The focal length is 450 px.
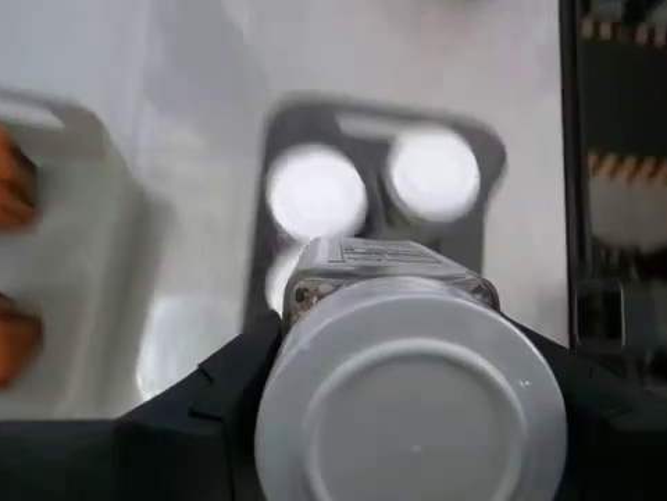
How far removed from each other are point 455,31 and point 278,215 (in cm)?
26.5

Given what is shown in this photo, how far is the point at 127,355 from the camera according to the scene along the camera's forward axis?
0.953 feet

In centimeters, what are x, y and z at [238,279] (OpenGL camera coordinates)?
(-6.5, -2.0, -30.9)

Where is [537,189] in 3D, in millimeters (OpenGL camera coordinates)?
(162, 48, -356)

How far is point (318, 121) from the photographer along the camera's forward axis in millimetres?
257

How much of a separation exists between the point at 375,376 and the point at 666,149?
43.3 cm

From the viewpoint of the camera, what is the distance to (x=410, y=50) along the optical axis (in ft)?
1.187

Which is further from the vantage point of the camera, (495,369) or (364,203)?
(364,203)

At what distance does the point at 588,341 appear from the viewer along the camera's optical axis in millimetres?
313

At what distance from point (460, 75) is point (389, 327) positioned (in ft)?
1.144

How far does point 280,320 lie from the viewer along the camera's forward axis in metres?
0.098

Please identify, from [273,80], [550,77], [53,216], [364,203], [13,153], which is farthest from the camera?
[550,77]

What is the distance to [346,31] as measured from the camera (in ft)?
1.171

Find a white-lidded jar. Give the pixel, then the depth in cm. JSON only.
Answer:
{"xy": [409, 397], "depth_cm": 6.6}

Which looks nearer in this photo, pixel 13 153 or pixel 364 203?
pixel 364 203

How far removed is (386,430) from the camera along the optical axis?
66mm

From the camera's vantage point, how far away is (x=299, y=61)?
1.134ft

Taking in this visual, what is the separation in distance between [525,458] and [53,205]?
322 millimetres
